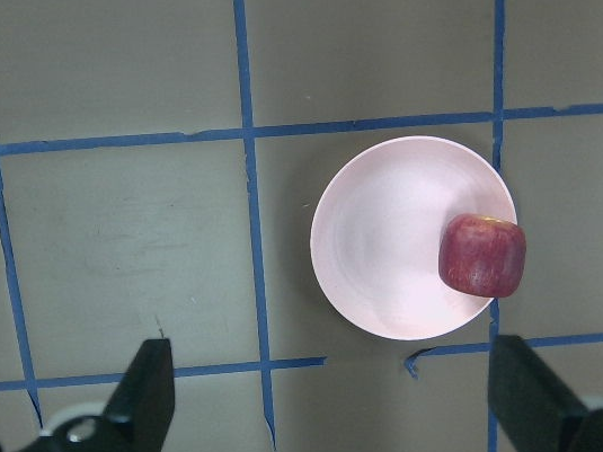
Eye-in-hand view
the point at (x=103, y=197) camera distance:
0.49m
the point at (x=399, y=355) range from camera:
0.55m
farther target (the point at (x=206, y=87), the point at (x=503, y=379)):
the point at (x=206, y=87)
